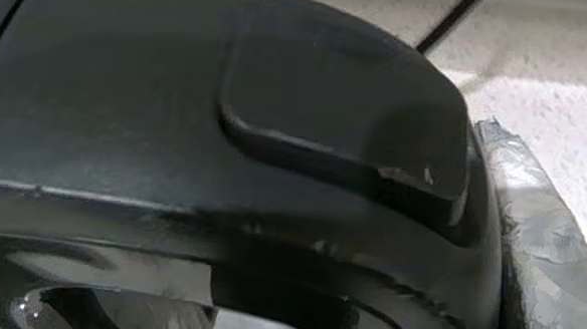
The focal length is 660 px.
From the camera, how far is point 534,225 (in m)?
0.097

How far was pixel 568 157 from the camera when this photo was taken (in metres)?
0.321

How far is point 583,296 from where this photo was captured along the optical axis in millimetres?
84

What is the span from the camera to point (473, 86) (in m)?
0.349

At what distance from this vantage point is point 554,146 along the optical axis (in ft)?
1.065

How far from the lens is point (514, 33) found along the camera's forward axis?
0.331 meters
